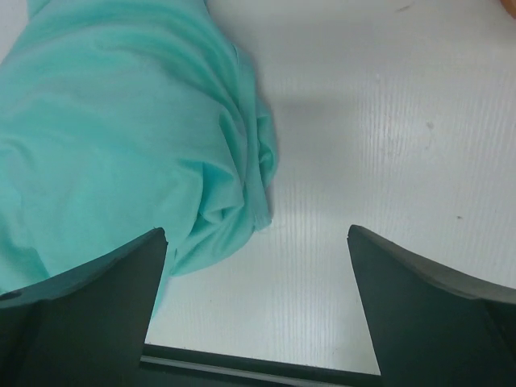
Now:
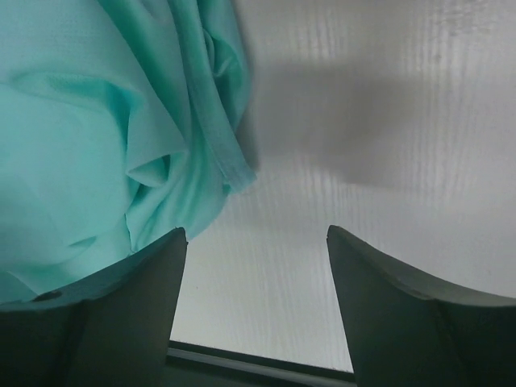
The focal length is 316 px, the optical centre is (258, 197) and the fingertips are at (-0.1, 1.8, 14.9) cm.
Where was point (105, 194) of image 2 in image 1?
[178, 227]
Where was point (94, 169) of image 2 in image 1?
[174, 211]
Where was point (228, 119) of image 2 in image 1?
[263, 186]
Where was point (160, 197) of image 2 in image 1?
[211, 231]
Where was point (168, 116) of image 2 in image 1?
[239, 186]
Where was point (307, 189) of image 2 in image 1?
[301, 231]
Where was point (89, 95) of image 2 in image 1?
[195, 170]
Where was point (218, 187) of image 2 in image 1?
[250, 226]
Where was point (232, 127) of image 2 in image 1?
[264, 191]
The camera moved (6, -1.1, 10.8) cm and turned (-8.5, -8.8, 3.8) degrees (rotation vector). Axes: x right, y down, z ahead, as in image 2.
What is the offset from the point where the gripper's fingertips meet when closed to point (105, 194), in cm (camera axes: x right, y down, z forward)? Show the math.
Match in image 1: (178, 227)
Lens distortion: small
Corrected for the turn = (178, 227) rotated by (8.5, 8.8, -3.8) degrees = (229, 183)
Parallax in x = 229 - 105 = 124 px
Pixels from centre = 229 - 258 = -29 px
Depth = (focal length * move right - pixels from centre * move ahead) / parallax = (316 * 6 - (-29) * 10.8) / 124 = (1896 - (-313.2)) / 124 = 2209.2 / 124 = 17.8 cm
Right of the camera = (x - centre x) * depth / focal length = (105 - 258) * 17.8 / 316 = -8.6 cm
Down from the camera = (y - centre y) * depth / focal length = (194 - 197) * 17.8 / 316 = -0.2 cm
Offset = (right, down, depth) - fingertips = (-8.6, -0.2, 17.8) - (-0.1, 1.8, 14.9) = (-8.5, -2.0, 2.9) cm
Would the fingertips close on that exact spot? no
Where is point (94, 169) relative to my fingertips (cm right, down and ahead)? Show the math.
Match in image 1: (174, 211)
Lens distortion: small
Corrected for the turn = (174, 211) rotated by (8.5, 8.8, -3.8) degrees = (224, 168)
Parallax in x = 224 - 94 = 130 px
Pixels from centre = 224 - 258 = -34 px
Depth = (focal length * move right - pixels from centre * move ahead) / parallax = (316 * 6 - (-34) * 10.8) / 130 = (1896 - (-367.2)) / 130 = 2263.2 / 130 = 17.4 cm
Right of the camera = (x - centre x) * depth / focal length = (94 - 258) * 17.4 / 316 = -9.0 cm
Down from the camera = (y - centre y) * depth / focal length = (169 - 197) * 17.4 / 316 = -1.5 cm
Offset = (right, down, depth) - fingertips = (-9.0, -1.5, 17.4) - (-0.1, 1.8, 14.9) = (-8.9, -3.3, 2.5) cm
Would the fingertips close on that exact spot? no
